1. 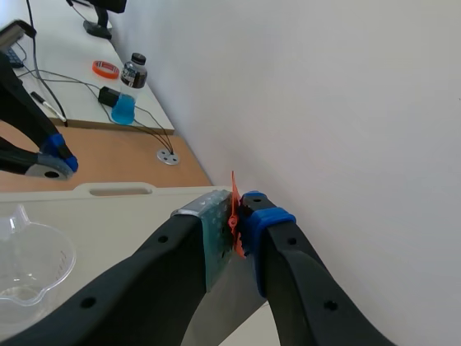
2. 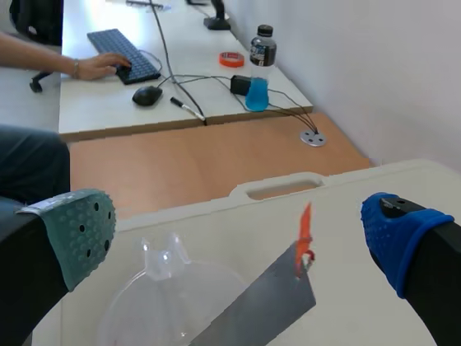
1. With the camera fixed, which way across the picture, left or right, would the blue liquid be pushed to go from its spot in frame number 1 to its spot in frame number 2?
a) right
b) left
a
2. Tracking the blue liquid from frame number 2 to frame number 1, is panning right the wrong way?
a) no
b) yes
b
